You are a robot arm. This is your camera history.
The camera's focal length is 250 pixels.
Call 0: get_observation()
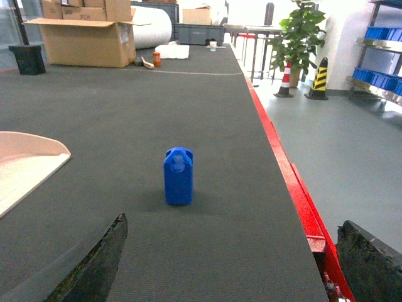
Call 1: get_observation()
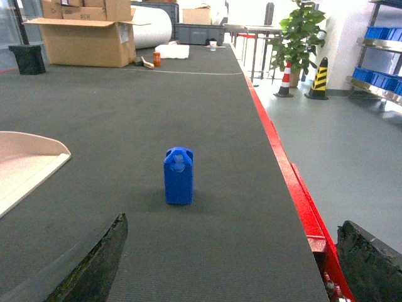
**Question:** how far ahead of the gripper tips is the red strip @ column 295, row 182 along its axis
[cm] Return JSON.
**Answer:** {"answer_cm": 33.2}

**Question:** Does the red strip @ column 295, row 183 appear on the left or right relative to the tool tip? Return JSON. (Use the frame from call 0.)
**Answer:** {"answer": "right"}

